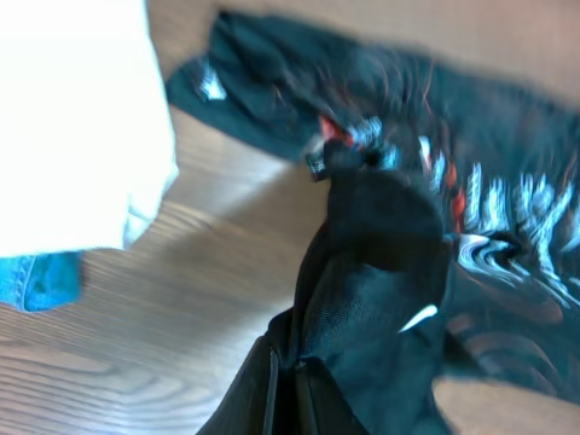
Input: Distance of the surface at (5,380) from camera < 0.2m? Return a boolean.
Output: false
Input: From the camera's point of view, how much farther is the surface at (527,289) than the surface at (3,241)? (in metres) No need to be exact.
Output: 0.08m
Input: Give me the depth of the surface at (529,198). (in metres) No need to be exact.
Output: 0.39m
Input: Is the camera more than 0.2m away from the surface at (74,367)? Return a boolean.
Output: true
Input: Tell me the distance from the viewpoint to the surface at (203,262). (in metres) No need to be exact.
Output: 0.37m
